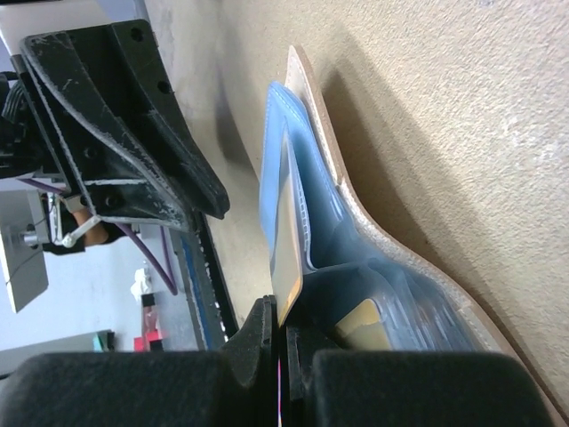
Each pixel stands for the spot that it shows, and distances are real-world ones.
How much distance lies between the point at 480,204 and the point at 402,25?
5.4 cm

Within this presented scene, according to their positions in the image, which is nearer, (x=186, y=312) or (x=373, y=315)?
(x=373, y=315)

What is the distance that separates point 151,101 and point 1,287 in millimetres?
3454

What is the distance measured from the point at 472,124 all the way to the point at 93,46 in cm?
20.3

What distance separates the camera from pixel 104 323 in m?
3.001

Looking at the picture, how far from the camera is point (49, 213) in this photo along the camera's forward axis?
52.36 inches

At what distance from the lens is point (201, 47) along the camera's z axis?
0.300 meters

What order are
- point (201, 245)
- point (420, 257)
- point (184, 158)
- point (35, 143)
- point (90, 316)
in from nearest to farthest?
point (420, 257), point (184, 158), point (35, 143), point (201, 245), point (90, 316)

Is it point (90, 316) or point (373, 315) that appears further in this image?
point (90, 316)

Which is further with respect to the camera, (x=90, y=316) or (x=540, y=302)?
(x=90, y=316)

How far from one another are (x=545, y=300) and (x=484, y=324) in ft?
0.047

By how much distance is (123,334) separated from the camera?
2.959 metres

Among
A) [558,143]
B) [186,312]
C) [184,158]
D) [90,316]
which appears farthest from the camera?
[90,316]

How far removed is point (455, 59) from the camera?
0.092 metres

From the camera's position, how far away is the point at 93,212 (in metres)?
0.224

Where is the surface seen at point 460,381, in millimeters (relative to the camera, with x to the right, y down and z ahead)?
(15, 14, 32)

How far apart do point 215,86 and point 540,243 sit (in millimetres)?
241

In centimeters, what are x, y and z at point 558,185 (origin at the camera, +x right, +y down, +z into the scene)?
(5.3, -0.5, 7.4)

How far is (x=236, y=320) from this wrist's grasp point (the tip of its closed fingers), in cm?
17.5

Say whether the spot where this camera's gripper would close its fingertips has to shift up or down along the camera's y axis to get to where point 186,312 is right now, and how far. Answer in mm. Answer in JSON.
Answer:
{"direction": "down", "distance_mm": 84}

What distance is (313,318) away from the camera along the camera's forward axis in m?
0.121

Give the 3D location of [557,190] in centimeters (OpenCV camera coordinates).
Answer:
(5.3, -0.4, 7.4)

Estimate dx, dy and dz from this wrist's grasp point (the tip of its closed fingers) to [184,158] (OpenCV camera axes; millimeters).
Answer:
(-50, -66, 56)

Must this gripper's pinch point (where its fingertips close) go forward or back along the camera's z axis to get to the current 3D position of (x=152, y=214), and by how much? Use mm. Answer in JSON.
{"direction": "forward", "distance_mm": 64}

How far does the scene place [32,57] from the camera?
0.187 meters

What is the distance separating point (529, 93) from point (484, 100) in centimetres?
1.0

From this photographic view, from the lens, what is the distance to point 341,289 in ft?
0.391
